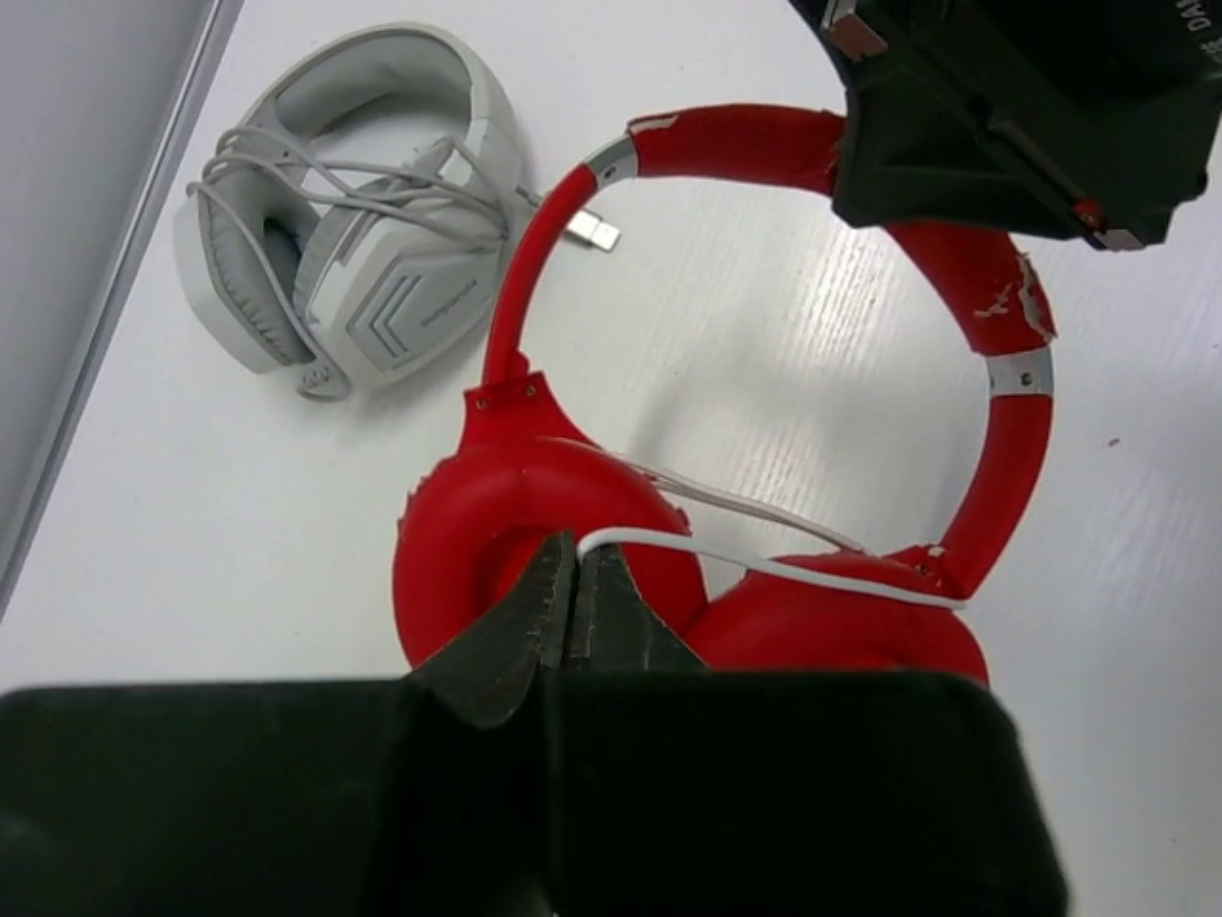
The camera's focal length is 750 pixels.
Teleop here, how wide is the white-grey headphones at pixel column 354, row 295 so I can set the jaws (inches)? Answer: 7.8 inches
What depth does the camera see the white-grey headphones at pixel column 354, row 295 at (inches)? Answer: 14.0 inches, roughly.
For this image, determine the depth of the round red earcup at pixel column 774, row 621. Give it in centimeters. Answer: About 19.1 centimeters.
